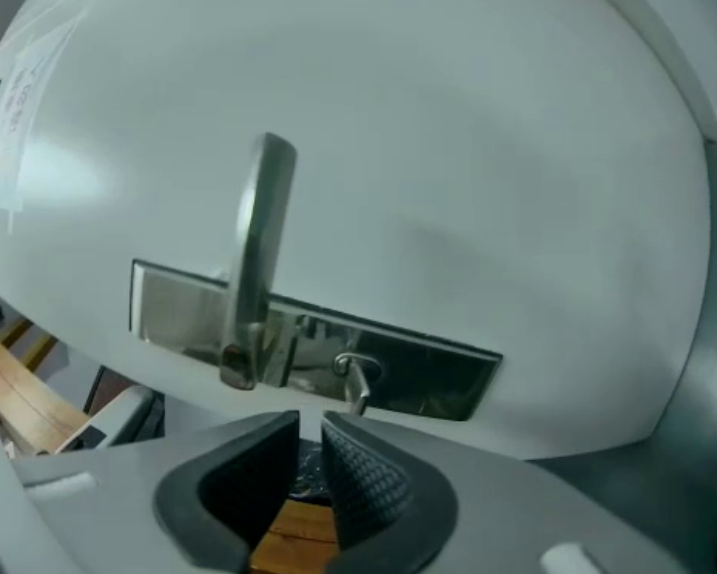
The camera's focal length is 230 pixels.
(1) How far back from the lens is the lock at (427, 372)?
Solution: 18.2 centimeters
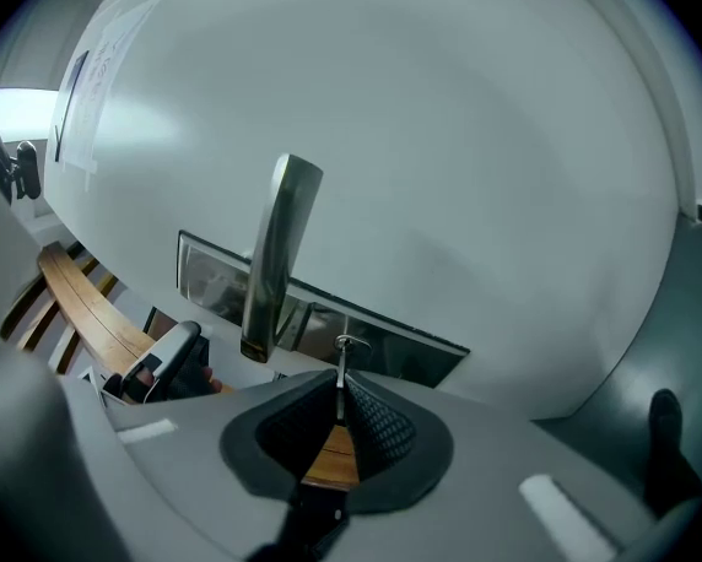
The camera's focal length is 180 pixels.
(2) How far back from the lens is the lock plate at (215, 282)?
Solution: 15.8 centimeters
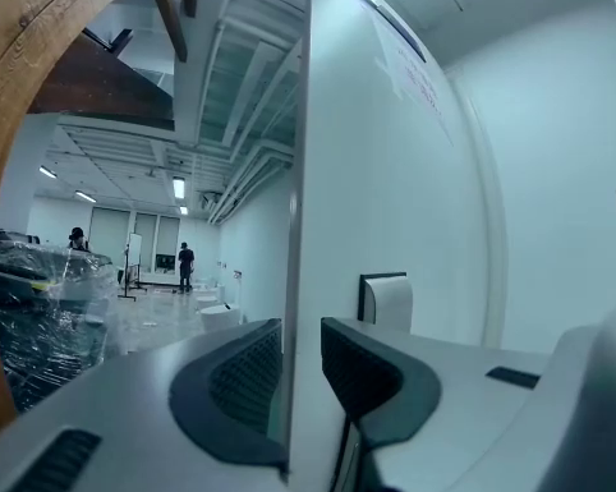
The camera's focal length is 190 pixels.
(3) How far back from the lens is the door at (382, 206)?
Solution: 17.3 centimeters
